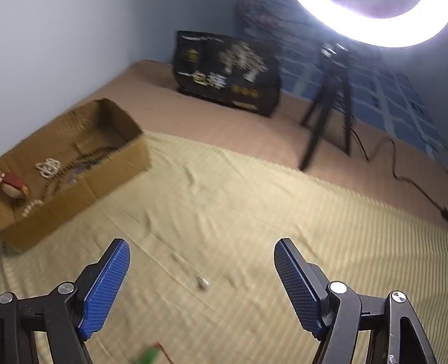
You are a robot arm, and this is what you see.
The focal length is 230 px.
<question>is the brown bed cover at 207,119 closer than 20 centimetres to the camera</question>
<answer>no</answer>
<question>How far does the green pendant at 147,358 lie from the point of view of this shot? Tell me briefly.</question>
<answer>About 16.8 centimetres.</answer>
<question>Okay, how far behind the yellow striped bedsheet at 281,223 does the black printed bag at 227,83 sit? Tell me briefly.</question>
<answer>Around 15.0 centimetres deeper.</answer>
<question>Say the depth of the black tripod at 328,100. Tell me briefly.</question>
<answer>The black tripod at 328,100 sits about 30.4 centimetres away.</answer>
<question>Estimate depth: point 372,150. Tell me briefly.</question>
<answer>About 39.9 centimetres from the camera.</answer>
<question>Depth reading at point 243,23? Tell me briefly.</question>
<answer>The depth is 96.5 centimetres.</answer>
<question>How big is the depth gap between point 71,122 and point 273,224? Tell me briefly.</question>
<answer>Point 71,122 is farther by 5.8 centimetres.</answer>
